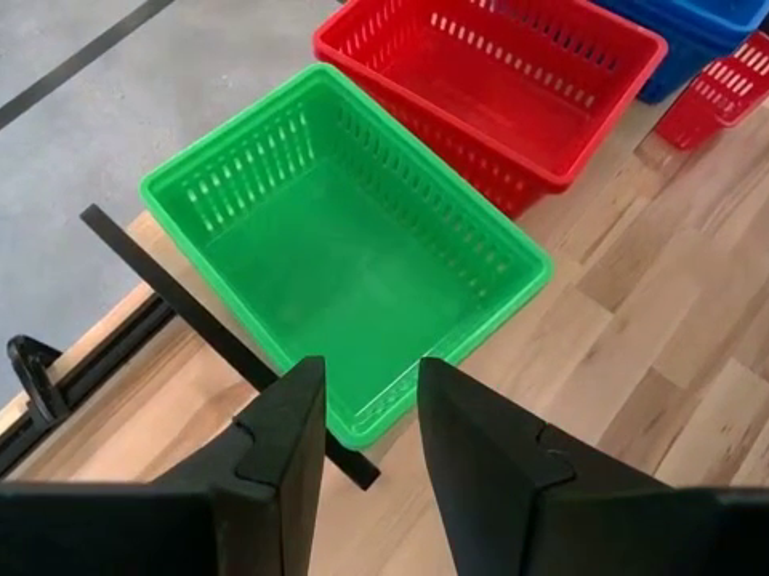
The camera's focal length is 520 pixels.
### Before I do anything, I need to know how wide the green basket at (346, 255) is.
15.8 cm.

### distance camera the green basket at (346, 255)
28.9 cm.

